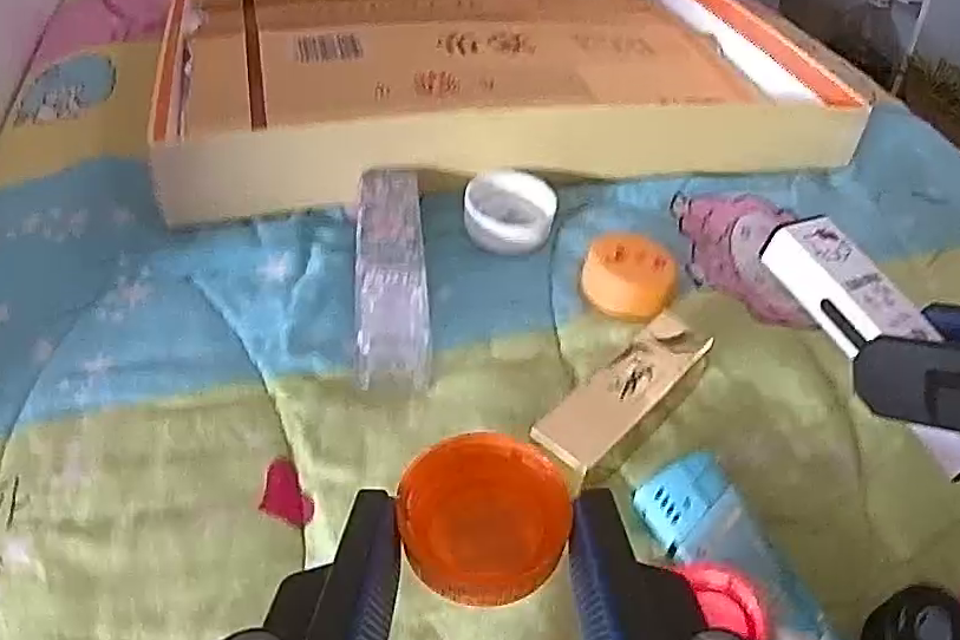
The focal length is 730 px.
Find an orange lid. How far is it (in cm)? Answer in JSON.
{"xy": [485, 513], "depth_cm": 11.4}
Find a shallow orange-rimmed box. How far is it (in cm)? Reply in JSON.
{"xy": [788, 113], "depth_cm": 27.4}
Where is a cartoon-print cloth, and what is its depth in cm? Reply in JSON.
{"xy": [138, 428], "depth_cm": 17.0}
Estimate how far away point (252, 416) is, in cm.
17.9
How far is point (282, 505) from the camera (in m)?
0.161
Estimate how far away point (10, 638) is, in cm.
12.5
